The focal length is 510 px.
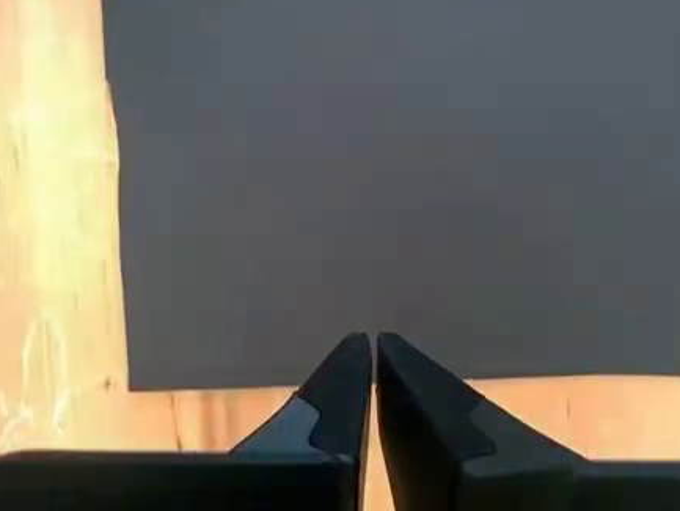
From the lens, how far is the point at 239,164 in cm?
14.1

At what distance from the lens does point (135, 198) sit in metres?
0.145

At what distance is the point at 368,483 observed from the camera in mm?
136

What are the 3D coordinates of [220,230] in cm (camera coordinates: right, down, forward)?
(-3.3, -0.7, 14.1)

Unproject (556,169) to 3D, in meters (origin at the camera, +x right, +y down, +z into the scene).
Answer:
(0.054, -0.021, 0.128)

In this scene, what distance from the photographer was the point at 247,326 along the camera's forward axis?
0.140 meters

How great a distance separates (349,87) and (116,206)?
7.5cm

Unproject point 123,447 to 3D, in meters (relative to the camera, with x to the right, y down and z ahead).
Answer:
(-0.064, 0.057, 0.146)

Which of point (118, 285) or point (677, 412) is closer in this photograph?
point (677, 412)

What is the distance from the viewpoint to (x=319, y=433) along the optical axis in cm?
6.2

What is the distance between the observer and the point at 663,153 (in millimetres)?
124

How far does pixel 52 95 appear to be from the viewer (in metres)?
0.150

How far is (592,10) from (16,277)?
0.176 m

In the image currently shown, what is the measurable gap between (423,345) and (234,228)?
60 mm

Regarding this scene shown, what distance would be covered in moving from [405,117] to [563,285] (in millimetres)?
58

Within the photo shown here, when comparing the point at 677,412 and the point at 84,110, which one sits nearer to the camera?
the point at 677,412

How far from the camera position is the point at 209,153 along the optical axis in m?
0.142

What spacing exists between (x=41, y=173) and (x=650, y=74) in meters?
0.167

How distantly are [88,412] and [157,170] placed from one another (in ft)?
0.246

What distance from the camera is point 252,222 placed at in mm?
140
